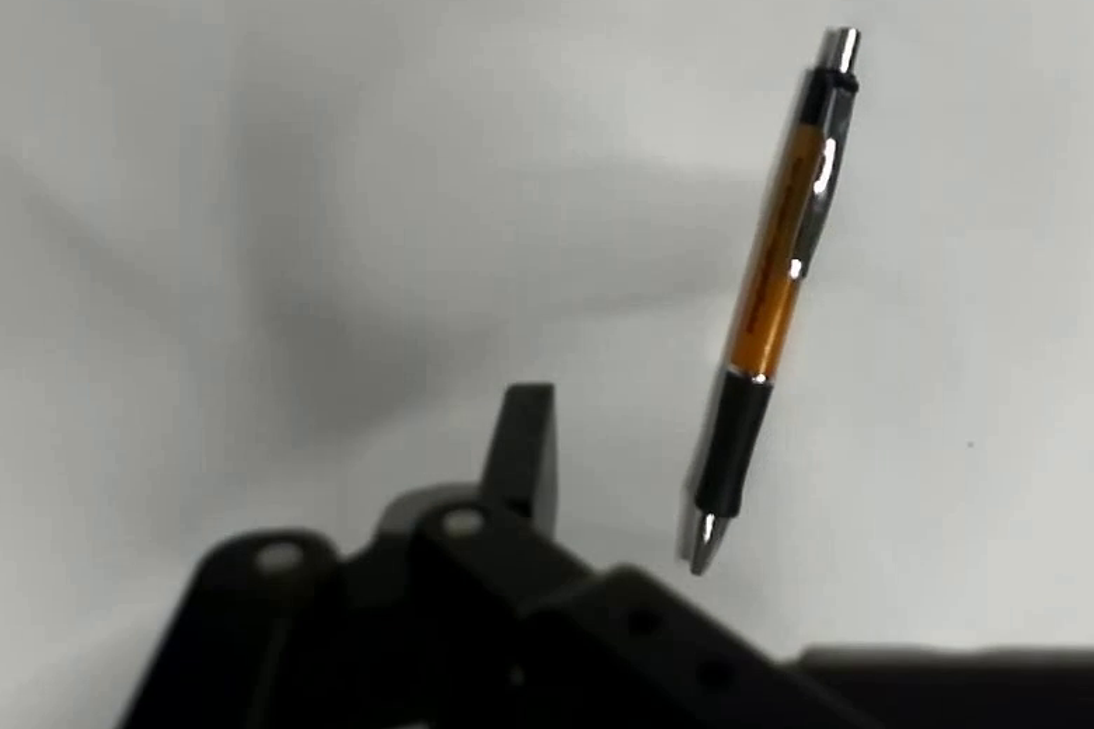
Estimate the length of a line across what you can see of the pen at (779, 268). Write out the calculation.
Actual size ≈ 14.0 cm
Opposite edges: (690, 564), (851, 29)
Size in the image = √((851 − 690)² + (564 − 29)²) = 559 px
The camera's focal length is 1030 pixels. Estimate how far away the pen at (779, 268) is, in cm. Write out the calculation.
Distance from the camera = focal length × actual size ÷ size in the image = 1030 × 14.0 ÷ 559 = 25.8 cm
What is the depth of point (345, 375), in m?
0.240
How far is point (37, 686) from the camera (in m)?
0.239
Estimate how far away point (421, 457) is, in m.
0.248
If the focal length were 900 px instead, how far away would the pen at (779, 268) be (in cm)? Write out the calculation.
Distance from the camera = focal length × actual size ÷ size in the image = 900 × 14.0 ÷ 559 = 22.5 cm
